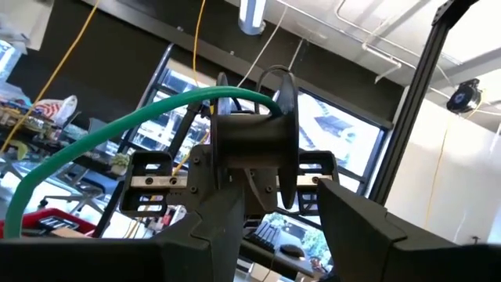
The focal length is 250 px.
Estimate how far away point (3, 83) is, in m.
2.316
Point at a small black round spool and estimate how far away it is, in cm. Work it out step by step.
Position in the image: (254, 139)
Edges: (210, 141), (297, 141)
Span in pixels = 297 - 210 = 87 px
Real span: about 4.4 cm
Distance = focal length * real span / span in pixels = 250 * 4.4 / 87 = 12.6 cm
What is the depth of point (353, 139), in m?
3.696
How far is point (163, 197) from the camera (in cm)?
21.4
